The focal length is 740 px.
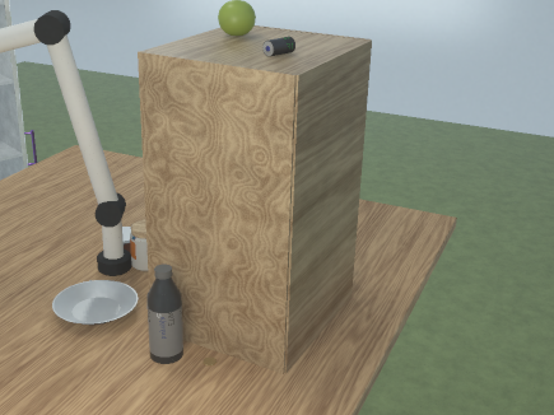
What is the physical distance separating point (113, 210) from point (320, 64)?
0.598 metres

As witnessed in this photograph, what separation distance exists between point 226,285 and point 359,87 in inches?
16.57

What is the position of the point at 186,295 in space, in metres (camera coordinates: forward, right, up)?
(1.335, -0.163, -0.159)

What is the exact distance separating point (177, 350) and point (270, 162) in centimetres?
39.6

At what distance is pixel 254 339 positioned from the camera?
4.252 feet

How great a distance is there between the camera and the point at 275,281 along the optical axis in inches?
48.38

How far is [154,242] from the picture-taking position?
132.5 centimetres

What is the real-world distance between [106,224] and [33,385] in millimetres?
400

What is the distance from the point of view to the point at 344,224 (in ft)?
4.604

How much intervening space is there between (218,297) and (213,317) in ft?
0.153

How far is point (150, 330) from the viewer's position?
4.238 ft

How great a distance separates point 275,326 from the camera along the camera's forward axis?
126.3 cm

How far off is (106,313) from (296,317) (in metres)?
0.401

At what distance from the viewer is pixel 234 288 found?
1275mm

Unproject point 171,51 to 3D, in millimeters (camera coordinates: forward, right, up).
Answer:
(1203, -171, 253)

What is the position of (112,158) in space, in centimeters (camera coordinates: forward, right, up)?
(223.7, -49.6, 14.8)

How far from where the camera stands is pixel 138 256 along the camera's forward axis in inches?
62.62

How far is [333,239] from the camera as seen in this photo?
53.71 inches
